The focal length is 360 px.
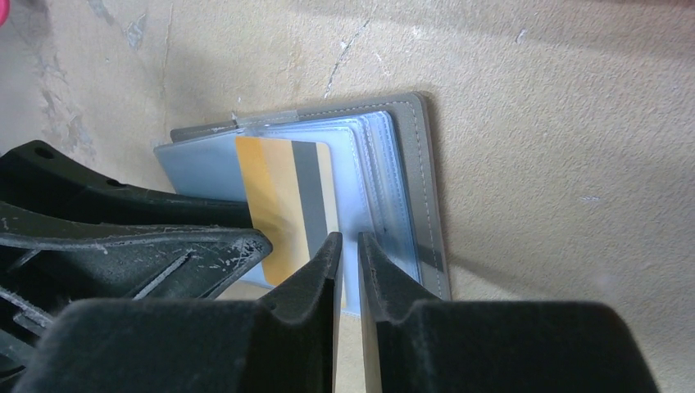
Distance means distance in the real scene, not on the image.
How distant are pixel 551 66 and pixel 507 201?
4.5 centimetres

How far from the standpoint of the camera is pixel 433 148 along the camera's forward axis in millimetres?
132

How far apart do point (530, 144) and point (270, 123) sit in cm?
11.4

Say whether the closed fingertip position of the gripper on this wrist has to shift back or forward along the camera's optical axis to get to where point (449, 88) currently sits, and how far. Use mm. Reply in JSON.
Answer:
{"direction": "back", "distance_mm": 28}

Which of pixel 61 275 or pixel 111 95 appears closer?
pixel 61 275

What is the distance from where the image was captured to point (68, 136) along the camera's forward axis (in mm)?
308

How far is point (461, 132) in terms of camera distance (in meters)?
0.125

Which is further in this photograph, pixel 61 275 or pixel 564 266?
pixel 61 275

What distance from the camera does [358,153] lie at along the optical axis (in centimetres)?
13.7

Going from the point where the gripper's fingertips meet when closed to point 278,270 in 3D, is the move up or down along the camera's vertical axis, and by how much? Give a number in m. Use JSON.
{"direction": "down", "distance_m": 0.021}

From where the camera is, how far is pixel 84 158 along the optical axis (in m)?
0.307

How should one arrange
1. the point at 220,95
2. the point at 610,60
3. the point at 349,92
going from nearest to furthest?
the point at 610,60 < the point at 349,92 < the point at 220,95

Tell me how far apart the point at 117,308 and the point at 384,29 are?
0.122 metres

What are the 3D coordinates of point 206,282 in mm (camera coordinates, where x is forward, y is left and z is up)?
(162, 68, -36)

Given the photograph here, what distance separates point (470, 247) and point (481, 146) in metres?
0.041

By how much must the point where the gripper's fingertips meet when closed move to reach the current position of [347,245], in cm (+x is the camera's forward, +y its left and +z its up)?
(1.0, 0.2, -0.4)

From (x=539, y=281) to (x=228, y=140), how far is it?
146 mm

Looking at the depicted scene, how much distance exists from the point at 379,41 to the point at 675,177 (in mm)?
100

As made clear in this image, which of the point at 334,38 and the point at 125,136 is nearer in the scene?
the point at 334,38

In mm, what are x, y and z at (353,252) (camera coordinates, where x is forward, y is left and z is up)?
(160, 0, -22)

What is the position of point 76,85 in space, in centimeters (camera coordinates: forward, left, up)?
(26.6, 21.0, 8.9)

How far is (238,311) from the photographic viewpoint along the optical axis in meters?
0.034

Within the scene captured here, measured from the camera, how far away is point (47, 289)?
0.460 feet

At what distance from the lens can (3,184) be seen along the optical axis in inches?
6.14

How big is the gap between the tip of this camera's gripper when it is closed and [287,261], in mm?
49

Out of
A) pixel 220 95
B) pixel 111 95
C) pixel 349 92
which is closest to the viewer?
pixel 349 92

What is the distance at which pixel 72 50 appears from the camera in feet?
0.818
